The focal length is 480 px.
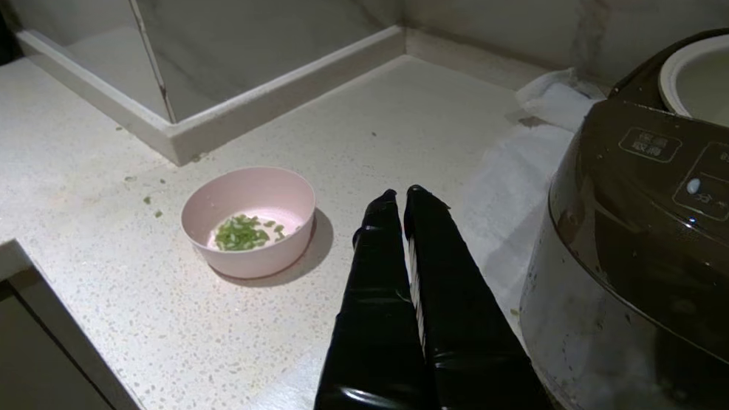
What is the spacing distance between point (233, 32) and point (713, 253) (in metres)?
0.517

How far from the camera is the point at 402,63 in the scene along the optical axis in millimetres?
742

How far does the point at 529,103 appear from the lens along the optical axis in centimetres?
56.7

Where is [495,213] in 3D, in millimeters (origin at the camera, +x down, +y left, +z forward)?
(9, -127, 461)

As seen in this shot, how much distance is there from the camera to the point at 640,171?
0.195 m

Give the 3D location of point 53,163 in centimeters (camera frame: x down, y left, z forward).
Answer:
(-4.8, 36.8, 56.3)

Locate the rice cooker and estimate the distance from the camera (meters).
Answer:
[693, 253], 0.168 meters

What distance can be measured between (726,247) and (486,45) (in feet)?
1.901

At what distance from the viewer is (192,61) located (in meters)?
0.525

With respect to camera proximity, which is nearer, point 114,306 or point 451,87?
point 114,306

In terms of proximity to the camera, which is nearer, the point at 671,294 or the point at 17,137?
the point at 671,294

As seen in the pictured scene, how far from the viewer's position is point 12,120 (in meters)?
0.647

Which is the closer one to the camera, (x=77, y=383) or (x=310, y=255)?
(x=310, y=255)

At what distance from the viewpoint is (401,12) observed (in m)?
0.756

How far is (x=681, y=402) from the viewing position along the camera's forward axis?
0.641 feet

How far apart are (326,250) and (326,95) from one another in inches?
12.04

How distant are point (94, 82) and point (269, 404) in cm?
52.4

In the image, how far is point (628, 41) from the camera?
558 millimetres
